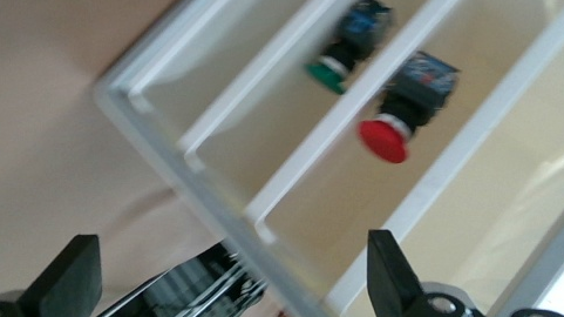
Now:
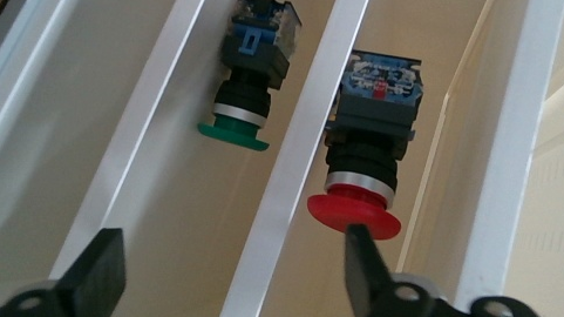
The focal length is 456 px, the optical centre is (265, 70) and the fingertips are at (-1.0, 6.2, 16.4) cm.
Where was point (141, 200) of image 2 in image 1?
[255, 100]
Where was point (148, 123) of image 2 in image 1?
[277, 56]
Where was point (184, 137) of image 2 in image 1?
[295, 70]
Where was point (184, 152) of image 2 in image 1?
[291, 80]
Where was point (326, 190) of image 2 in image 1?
[372, 121]
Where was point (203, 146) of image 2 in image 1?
[302, 81]
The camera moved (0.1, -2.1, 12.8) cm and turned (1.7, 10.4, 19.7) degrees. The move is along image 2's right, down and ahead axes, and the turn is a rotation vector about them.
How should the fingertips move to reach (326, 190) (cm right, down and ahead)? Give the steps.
Same point in image 1: (372, 121)
Lens distortion: small
With the camera's turn undone = (372, 121) rotated by (-1.7, -10.4, -19.7) degrees = (302, 109)
Parallax in y = 109 - 190 = -81 px
Pixels from centre = 109 - 70 = 39 px
Depth = (focal length · move down - pixels from centre · move ahead) / parallax = (456 · (-2.1) - 39 · 12.8) / (-81) = (-957.6 - 499.2) / (-81) = -1456.8 / (-81) = 18.0 cm
Right of the camera = (x - centre x) · depth / focal length = (326 - 265) · 18.0 / 456 = 2.4 cm
Down from the camera = (y - centre y) · depth / focal length = (190 - 70) · 18.0 / 456 = 4.7 cm
From the fingertips = (right, down, depth) - fingertips = (2.4, 4.7, 18.0) - (-1.0, 6.2, 16.4) = (3.4, -1.5, 1.6) cm
Is that point where the fingertips would close? no
